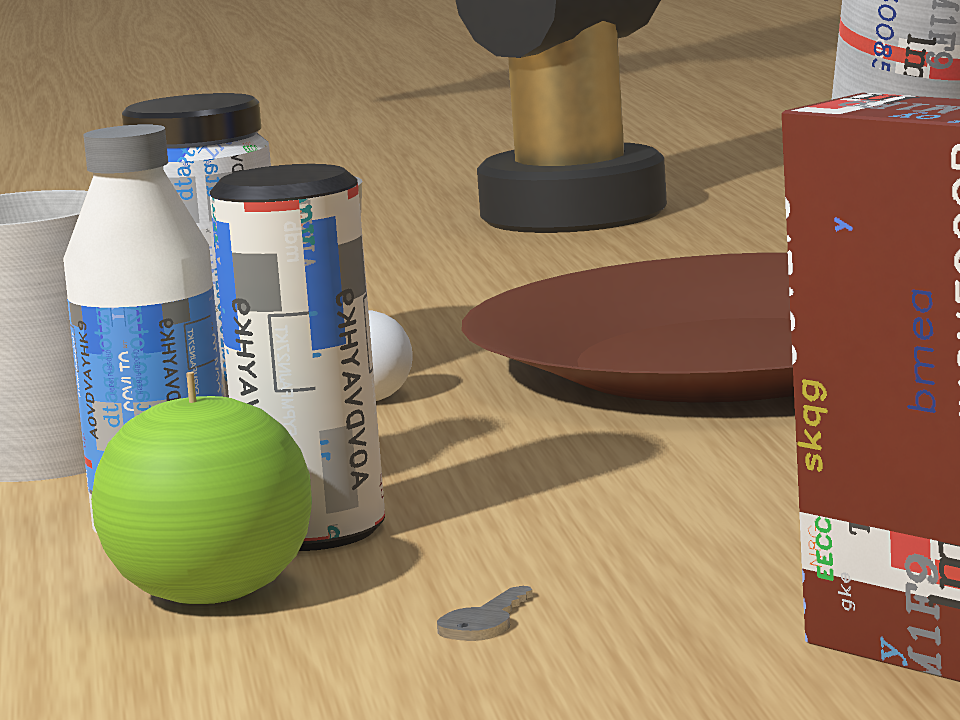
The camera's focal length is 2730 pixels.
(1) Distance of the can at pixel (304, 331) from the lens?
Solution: 965 millimetres
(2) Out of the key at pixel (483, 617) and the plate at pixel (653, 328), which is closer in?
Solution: The key
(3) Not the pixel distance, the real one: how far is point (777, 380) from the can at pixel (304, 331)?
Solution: 242 millimetres
